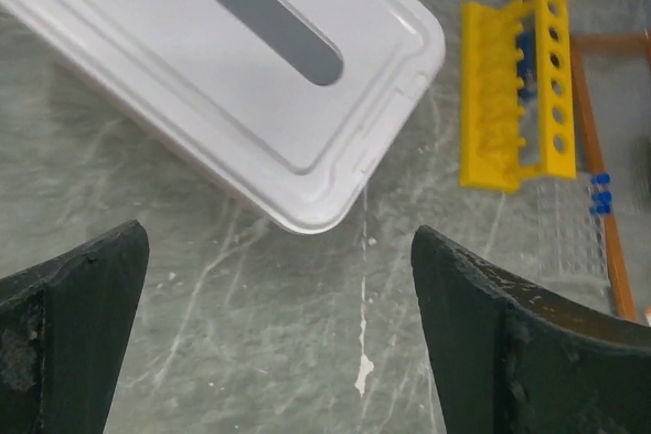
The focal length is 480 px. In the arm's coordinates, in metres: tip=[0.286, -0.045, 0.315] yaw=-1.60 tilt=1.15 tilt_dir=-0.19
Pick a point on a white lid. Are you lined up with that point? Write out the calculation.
White lid: at (222, 9)
Where the gripper would land if lowered straight down: (172, 262)
Offset right in the picture: about 0.004 m
Offset up in the picture: about 0.162 m
Picture right, in the arm's axes = (cos(yaw), sin(yaw)) = (cos(-1.60), sin(-1.60)) = (-0.029, -1.000)
Picture up, in the arm's axes = (-sin(yaw), cos(yaw)) = (1.000, -0.029)
Move = offset right * picture right + offset up * picture up = 0.004 * (-0.029, -1.000) + 0.162 * (1.000, -0.029) = (0.162, -0.009) m
New position = tip + move = (0.286, -0.045) + (0.162, -0.009) = (0.448, -0.054) m
Length of the move = sqrt(0.162^2 + (-0.009)^2) = 0.162 m
Lined up (within 0.02 m)? 0.162 >= 0.02, so no
